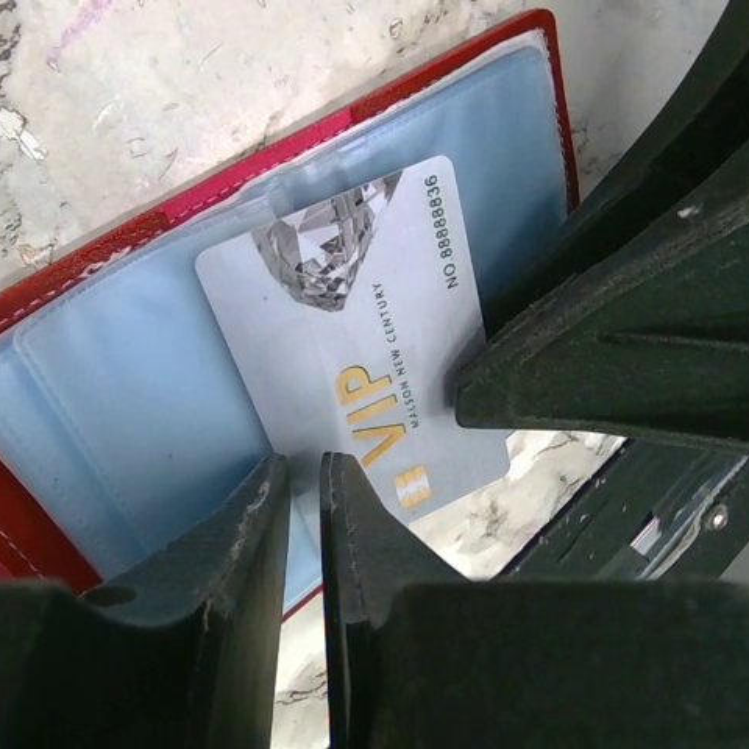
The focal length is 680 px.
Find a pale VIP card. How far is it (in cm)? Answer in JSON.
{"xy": [340, 289], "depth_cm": 13.7}
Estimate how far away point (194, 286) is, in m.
0.129
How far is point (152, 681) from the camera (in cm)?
5.0
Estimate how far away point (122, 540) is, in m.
0.135
